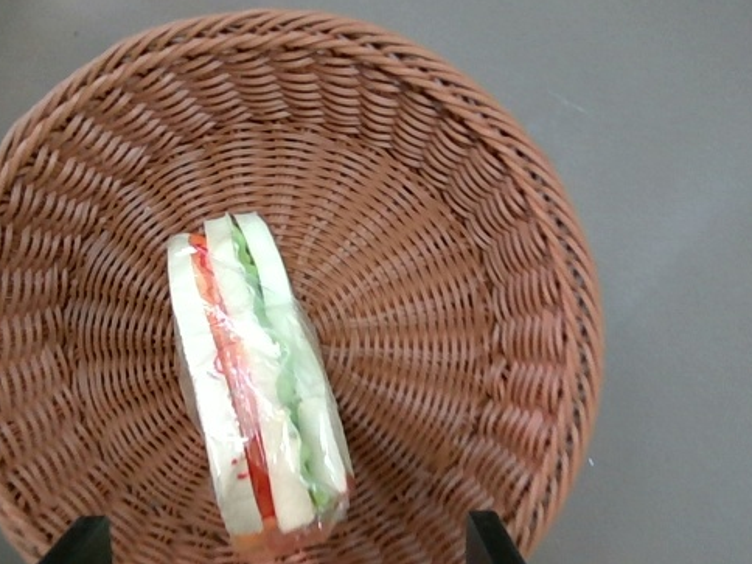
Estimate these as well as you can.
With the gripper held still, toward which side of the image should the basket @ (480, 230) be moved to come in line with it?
left
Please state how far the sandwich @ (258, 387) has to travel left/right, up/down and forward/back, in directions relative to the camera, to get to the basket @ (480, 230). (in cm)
right by 10.0 cm, up by 6.7 cm, forward by 6.7 cm
